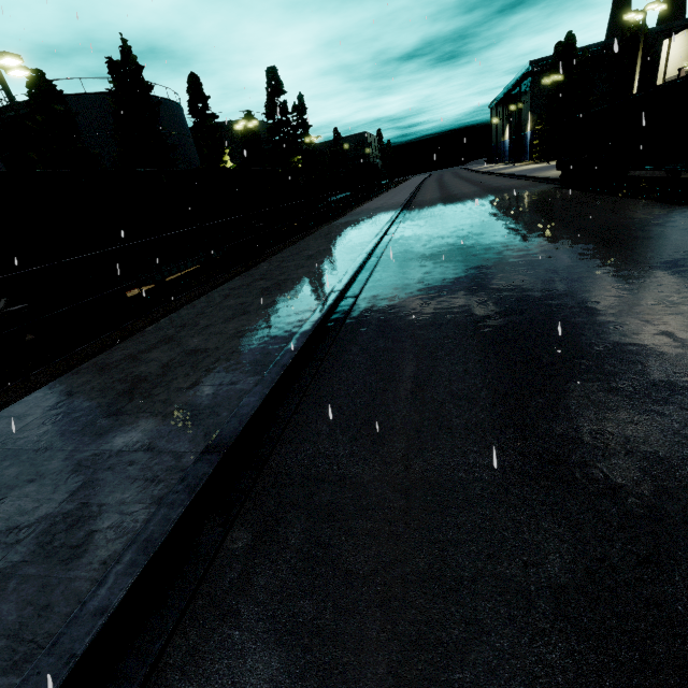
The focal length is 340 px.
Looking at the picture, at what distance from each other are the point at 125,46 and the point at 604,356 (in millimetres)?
34626

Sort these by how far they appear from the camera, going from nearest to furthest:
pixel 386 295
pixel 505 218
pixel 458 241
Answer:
pixel 386 295, pixel 458 241, pixel 505 218

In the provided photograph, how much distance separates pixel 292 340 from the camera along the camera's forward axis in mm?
6680

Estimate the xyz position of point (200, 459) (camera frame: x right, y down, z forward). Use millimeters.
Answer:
(-1647, 1326, 3947)

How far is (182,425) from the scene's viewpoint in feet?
15.5

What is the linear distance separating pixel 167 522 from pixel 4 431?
4482 millimetres

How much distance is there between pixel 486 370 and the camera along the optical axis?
5.01 meters

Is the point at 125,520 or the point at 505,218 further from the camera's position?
the point at 505,218

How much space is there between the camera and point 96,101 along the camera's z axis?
98.1 ft

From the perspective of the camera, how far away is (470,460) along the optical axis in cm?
357

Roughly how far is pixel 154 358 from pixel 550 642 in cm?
755

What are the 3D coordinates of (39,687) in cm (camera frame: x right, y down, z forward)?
(-195, 220, 220)

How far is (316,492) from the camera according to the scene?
357cm

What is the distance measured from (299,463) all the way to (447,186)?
166ft

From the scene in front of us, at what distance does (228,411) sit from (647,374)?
17.9 ft

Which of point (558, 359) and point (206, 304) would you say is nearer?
point (558, 359)

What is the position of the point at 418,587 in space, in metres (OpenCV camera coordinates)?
(0.56, 1.82, 2.58)

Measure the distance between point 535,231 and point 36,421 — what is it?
48.5ft

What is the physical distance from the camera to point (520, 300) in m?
7.08

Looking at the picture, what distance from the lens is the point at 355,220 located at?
25500 millimetres

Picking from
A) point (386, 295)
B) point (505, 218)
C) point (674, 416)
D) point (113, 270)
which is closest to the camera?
point (674, 416)

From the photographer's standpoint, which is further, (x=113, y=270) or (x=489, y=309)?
(x=113, y=270)

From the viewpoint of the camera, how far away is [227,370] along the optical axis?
19.9 ft
